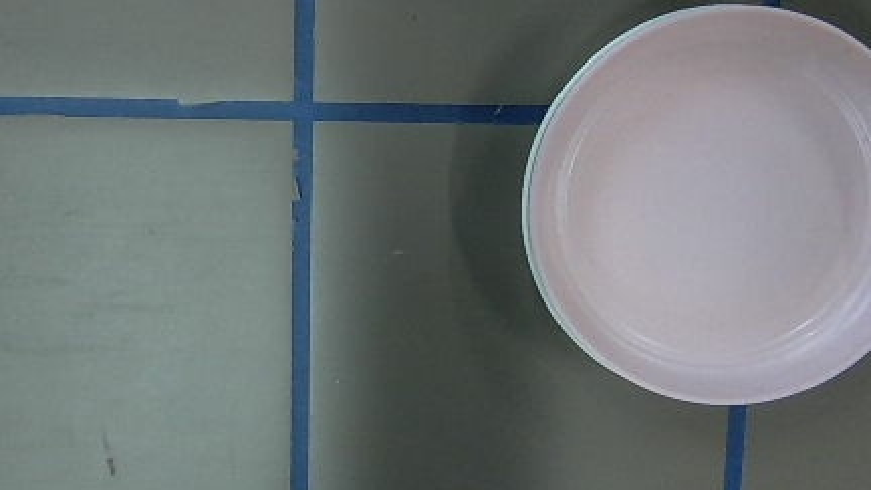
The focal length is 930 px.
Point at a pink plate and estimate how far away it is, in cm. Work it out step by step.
Position in the image: (732, 170)
Edge pixels: (730, 7), (730, 402)
Span in the image = 402 - 7 = 395 px
Real span ≈ 20.1 cm
Distance from the camera = focal length * real span / span in the image = 930 * 20.1 / 395 = 47.3 cm
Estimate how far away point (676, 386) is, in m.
0.484
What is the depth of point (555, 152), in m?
0.470
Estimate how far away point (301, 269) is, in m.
0.496
